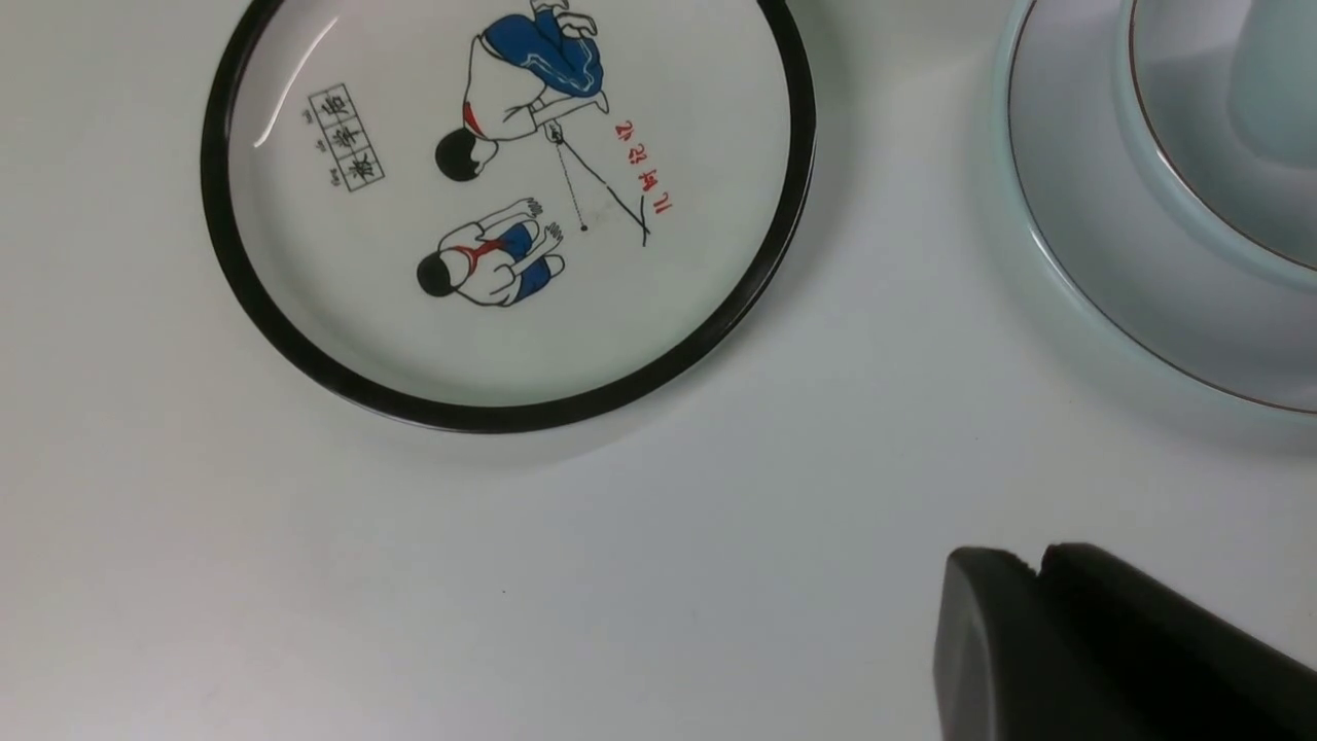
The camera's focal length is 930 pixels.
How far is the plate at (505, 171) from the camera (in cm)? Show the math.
Real size ≈ 17.9 cm
Opposite edges: (207, 216), (798, 216)
Apparent size = 798 − 207 = 591 px
Distance from the camera = focal length × real size ÷ apparent size = 930 × 17.9 ÷ 591 = 28.2 cm
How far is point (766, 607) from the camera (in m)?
0.276
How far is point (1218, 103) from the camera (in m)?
0.287
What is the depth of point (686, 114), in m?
0.300
